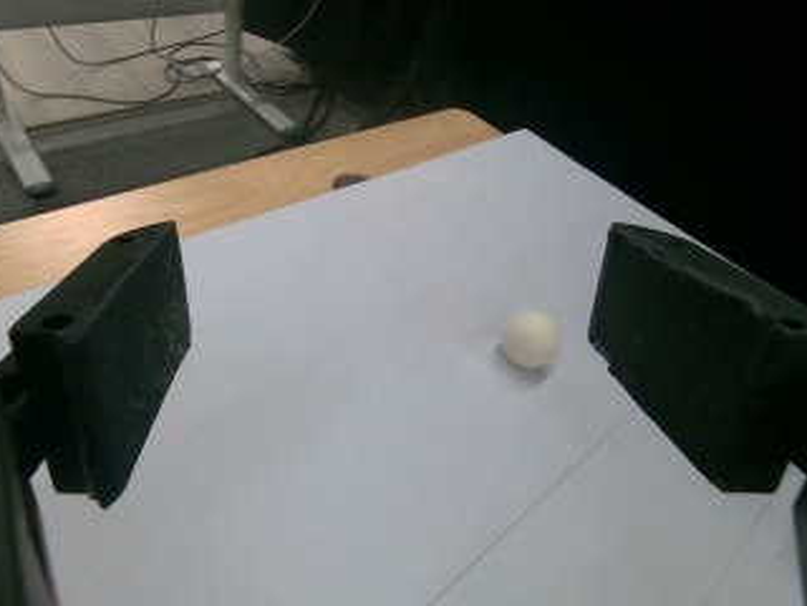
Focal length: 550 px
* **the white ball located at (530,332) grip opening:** 3.6 centimetres.
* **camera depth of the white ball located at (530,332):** 37.0 centimetres.
